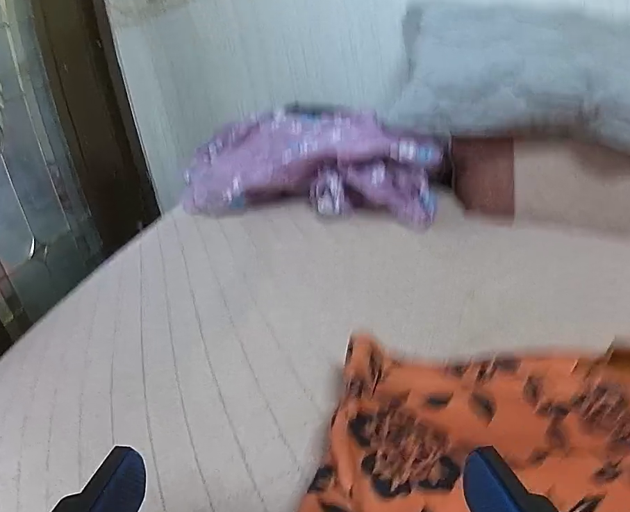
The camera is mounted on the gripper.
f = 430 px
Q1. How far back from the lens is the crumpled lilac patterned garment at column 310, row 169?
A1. About 64.0 cm

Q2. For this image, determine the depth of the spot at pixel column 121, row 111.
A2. About 105.6 cm

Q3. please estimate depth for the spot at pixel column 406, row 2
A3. About 80.9 cm

